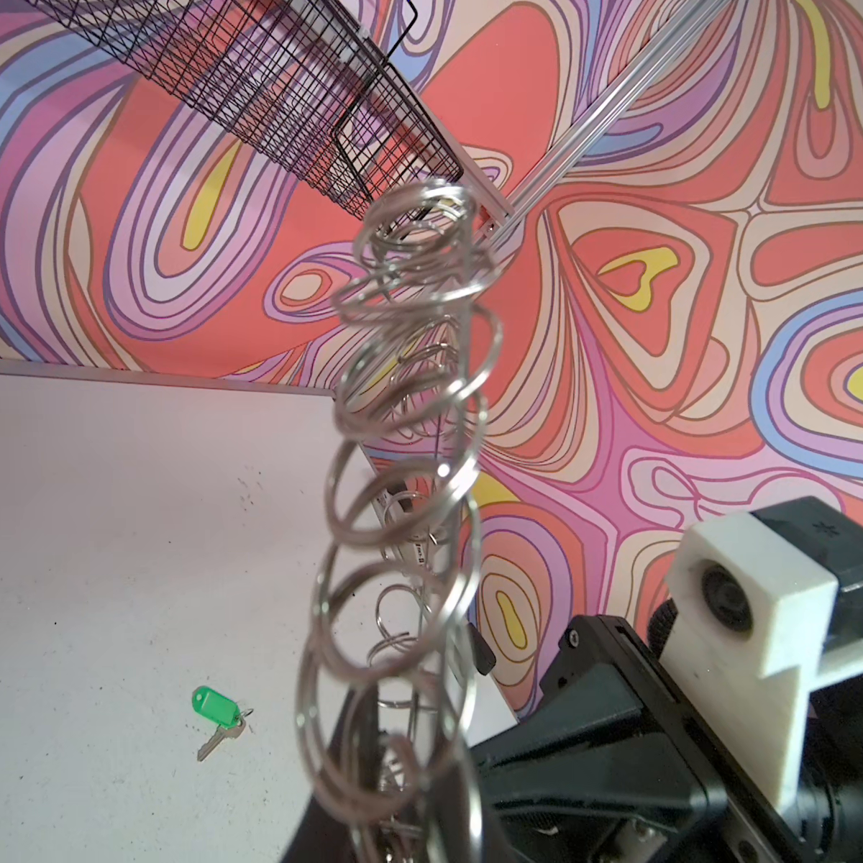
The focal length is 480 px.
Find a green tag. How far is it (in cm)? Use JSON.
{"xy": [213, 705], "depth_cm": 45.6}
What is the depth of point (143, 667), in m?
0.436
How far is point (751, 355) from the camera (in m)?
0.657
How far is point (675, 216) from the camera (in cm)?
71.1
